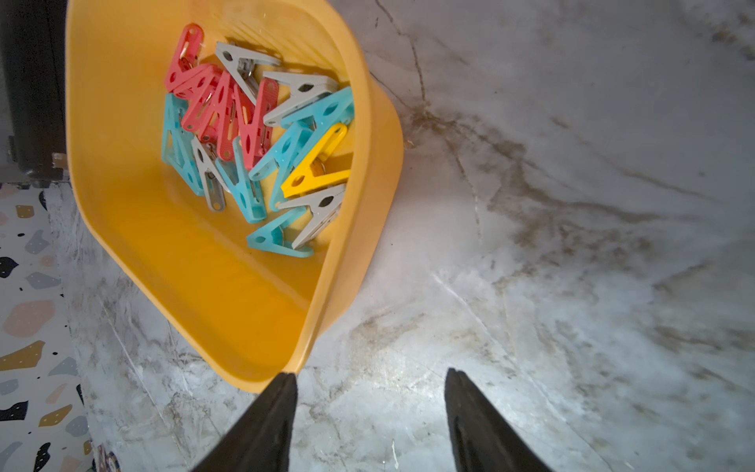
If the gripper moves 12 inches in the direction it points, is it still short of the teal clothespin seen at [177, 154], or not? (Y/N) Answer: N
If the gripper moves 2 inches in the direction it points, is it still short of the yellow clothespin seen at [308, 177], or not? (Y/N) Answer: Y
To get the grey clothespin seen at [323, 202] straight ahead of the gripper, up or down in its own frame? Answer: up
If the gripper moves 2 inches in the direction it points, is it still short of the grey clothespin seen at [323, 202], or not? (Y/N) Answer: Y
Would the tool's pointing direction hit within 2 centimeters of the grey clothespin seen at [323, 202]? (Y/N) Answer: N
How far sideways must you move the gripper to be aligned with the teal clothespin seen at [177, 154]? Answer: left 0.162 meters
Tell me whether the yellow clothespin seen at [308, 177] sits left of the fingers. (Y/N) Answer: Y
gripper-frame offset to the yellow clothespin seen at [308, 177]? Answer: left 0.040 meters, up 0.046 meters and forward 0.093 meters
